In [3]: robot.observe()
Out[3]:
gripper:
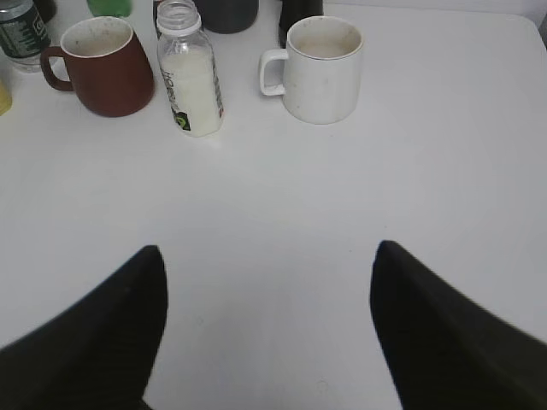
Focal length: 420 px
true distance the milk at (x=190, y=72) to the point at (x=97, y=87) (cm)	11.8
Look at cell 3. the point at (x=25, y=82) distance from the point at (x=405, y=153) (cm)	46.6
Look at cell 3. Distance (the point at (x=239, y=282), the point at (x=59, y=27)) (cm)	48.0
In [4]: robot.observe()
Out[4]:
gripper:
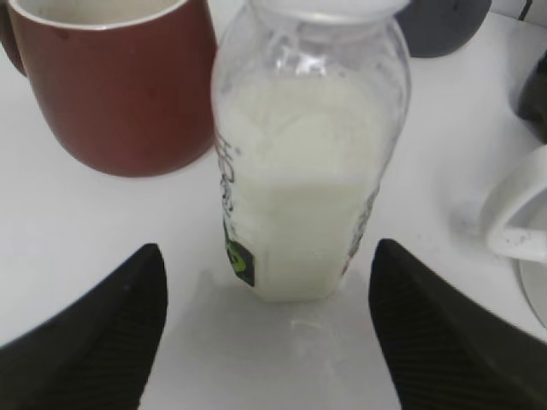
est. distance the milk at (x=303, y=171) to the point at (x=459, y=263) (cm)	11.6
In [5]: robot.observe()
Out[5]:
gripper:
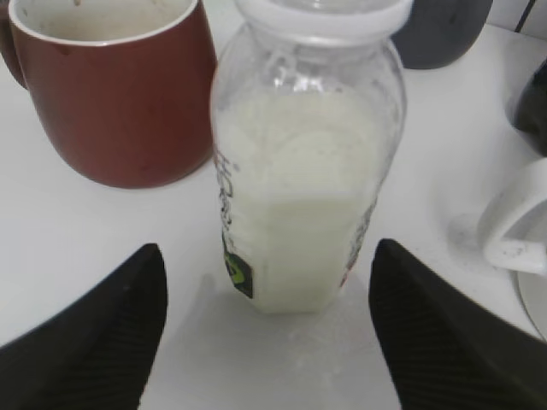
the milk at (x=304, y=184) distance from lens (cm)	10.8
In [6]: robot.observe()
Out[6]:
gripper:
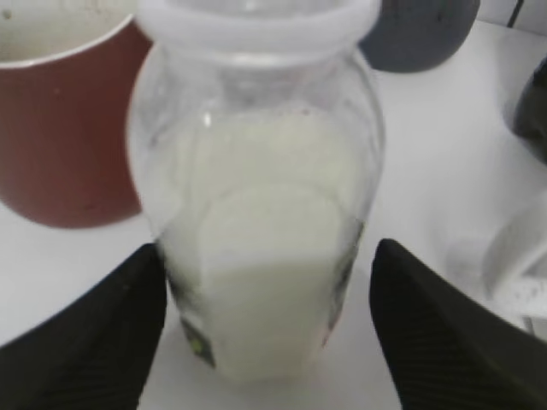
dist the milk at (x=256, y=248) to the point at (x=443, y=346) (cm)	4.0
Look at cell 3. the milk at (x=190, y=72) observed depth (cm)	39.8
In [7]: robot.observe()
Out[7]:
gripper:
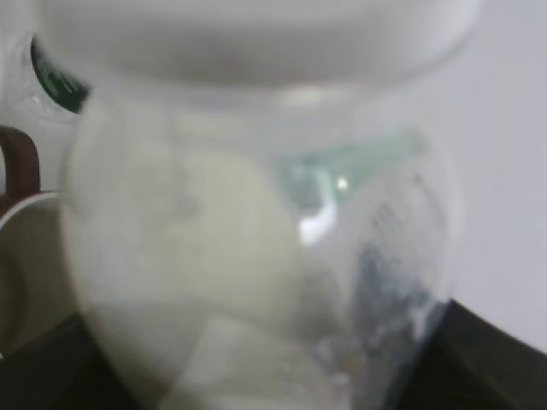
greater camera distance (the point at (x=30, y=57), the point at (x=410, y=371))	point at (x=30, y=57)
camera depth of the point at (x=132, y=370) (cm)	7.6
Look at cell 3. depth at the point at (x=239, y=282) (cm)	36.1
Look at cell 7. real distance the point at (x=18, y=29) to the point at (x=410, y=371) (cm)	28.3
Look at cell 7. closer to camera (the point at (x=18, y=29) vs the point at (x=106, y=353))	point at (x=106, y=353)
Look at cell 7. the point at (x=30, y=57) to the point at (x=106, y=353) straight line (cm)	24.2
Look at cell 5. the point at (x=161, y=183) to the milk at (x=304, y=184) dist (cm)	11.8
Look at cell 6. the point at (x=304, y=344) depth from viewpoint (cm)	12.4
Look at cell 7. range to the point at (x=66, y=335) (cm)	7.5
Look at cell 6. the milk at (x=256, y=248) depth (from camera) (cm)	8.5
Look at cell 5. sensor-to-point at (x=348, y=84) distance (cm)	9.5
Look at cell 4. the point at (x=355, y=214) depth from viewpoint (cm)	13.0
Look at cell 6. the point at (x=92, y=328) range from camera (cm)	7.7
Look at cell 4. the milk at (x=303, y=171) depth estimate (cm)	10.7
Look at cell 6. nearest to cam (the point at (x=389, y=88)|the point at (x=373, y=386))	point at (x=373, y=386)
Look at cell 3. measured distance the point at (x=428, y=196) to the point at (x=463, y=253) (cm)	6.4
